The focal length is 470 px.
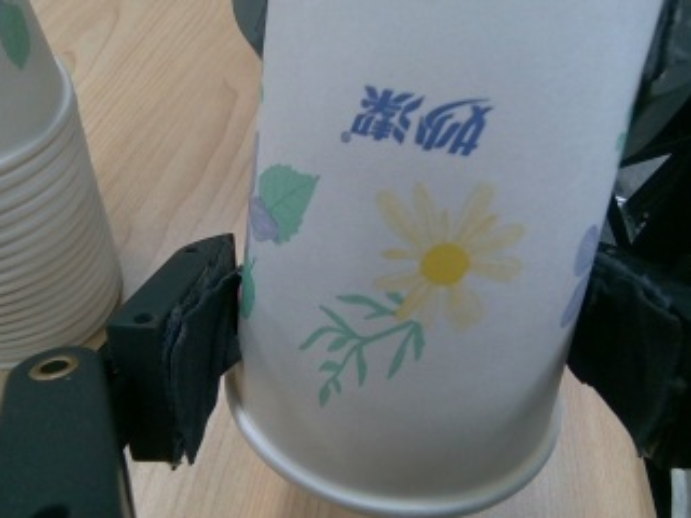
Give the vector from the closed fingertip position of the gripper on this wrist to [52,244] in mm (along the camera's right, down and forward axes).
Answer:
(-102, -6, 35)

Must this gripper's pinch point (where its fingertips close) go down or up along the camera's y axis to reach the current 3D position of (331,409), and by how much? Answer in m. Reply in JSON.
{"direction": "down", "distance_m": 0.022}

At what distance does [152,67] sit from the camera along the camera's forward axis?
0.993 feet

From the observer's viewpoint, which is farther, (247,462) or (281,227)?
(247,462)

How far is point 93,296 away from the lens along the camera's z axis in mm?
179

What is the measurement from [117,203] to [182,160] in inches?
1.75

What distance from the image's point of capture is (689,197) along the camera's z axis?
385 mm

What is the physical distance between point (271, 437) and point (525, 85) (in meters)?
0.070

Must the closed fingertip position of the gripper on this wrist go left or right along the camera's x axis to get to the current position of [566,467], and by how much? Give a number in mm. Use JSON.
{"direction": "right", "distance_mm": 84}

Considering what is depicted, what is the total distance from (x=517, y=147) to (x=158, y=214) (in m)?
0.208

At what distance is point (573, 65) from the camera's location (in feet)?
0.193

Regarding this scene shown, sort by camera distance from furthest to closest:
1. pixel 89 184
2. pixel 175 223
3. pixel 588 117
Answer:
pixel 175 223, pixel 89 184, pixel 588 117

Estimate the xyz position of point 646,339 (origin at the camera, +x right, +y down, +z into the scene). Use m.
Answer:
(0.047, 0.013, 0.073)

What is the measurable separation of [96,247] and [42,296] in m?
0.024

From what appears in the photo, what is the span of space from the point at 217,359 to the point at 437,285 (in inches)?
1.68

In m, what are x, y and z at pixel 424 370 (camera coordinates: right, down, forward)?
(0.012, 0.017, 0.071)

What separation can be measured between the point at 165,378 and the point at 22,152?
8.8 cm

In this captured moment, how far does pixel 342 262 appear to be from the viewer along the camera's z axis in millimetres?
68

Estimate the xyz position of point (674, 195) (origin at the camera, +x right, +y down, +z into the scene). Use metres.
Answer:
(0.279, -0.054, 0.392)

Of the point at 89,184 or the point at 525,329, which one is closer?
the point at 525,329

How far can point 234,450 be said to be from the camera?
17.5cm

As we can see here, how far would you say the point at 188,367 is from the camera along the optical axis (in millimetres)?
73

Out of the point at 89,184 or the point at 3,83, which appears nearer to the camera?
the point at 3,83

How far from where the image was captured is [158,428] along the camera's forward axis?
0.071 meters

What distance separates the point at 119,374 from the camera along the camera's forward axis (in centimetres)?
6.6

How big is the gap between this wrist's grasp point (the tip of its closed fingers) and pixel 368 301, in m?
0.043

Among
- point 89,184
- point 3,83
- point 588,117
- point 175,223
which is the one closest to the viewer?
point 588,117
